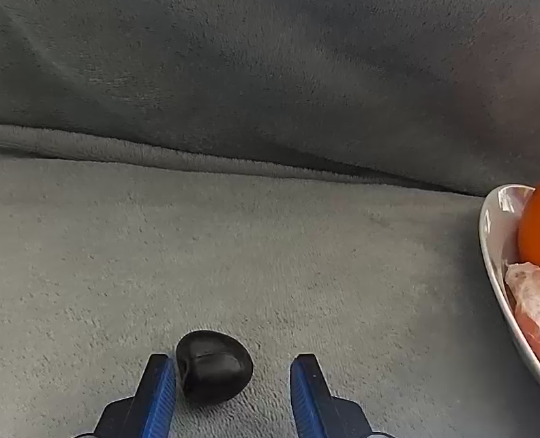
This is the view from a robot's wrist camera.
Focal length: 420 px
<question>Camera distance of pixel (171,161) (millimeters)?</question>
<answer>203 mm</answer>
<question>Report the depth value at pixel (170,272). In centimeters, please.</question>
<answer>15.6 cm</answer>
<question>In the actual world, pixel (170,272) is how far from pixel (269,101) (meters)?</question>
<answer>0.086 m</answer>
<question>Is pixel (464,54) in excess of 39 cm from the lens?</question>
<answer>no</answer>
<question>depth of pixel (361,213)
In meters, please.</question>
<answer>0.213 m</answer>
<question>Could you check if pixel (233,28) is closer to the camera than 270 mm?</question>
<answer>yes</answer>
